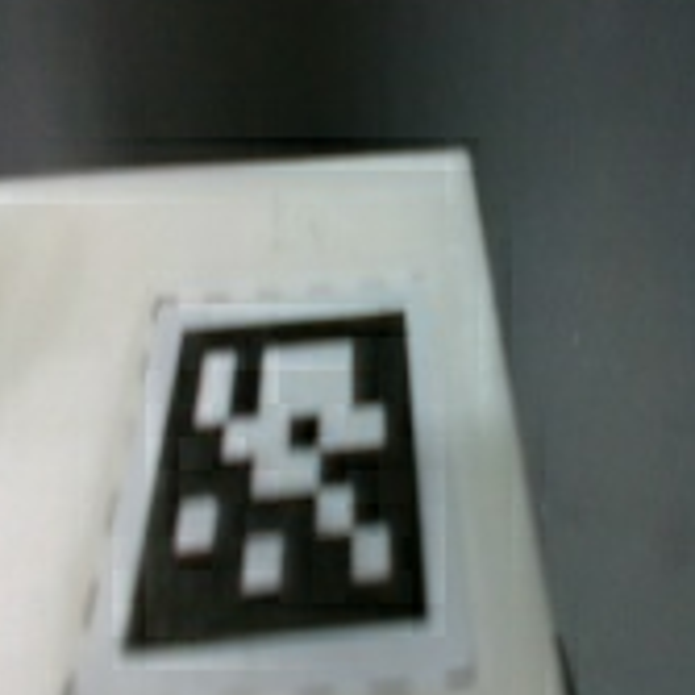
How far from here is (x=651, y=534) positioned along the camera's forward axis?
15.0 cm

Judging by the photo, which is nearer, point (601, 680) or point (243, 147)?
point (243, 147)

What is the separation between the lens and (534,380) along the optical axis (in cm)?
14.0

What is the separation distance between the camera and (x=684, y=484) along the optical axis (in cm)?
14.5

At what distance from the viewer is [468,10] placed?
0.117 metres

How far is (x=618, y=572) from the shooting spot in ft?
0.510

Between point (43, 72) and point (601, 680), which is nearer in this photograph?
point (43, 72)

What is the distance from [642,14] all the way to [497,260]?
0.120ft

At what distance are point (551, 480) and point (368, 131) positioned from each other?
0.206 feet

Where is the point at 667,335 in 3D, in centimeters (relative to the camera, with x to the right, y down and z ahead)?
(6.6, -0.1, 13.3)

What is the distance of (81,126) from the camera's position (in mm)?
133

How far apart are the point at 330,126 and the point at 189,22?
2.8cm

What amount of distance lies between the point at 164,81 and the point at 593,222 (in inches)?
3.33

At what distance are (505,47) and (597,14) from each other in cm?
1.6

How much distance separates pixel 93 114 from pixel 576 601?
0.125m

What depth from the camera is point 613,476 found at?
0.146 meters

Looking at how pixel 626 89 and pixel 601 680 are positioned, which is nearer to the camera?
pixel 626 89

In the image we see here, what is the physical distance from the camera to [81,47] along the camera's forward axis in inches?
5.02

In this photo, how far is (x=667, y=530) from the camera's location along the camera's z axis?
150 millimetres

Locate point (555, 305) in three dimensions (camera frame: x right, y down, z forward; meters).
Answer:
(0.043, -0.005, 0.134)

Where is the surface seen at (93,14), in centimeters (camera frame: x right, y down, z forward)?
(-4.7, -3.5, 12.5)
